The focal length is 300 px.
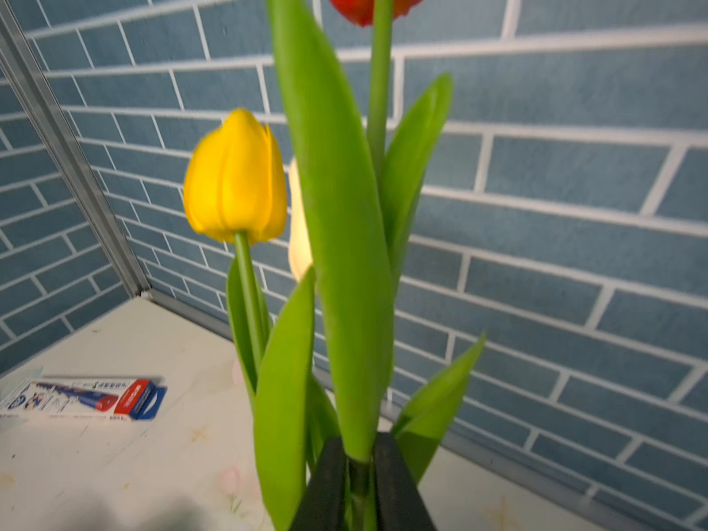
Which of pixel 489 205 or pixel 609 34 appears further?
pixel 489 205

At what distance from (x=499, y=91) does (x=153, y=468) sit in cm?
45.6

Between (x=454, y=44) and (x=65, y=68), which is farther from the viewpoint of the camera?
(x=65, y=68)

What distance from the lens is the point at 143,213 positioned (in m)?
0.483

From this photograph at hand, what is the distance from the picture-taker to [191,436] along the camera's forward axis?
34.9cm

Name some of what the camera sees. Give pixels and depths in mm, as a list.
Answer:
- yellow tulip (235, 179): 102 mm

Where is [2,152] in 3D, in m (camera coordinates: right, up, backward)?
(-0.500, 0.149, -0.425)

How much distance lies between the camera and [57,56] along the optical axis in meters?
0.390

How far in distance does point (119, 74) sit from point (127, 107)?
3.4cm

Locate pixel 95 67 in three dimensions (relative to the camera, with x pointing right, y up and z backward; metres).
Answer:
(-0.312, 0.221, -0.363)

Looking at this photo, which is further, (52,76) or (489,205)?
(52,76)

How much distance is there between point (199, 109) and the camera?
0.314 meters

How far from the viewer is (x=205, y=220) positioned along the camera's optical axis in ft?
0.347

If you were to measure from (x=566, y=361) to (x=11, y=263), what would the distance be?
0.733 metres

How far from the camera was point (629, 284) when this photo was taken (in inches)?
7.65

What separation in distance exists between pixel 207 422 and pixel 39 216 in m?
0.420

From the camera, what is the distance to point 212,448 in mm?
337

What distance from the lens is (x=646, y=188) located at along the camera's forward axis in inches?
6.66
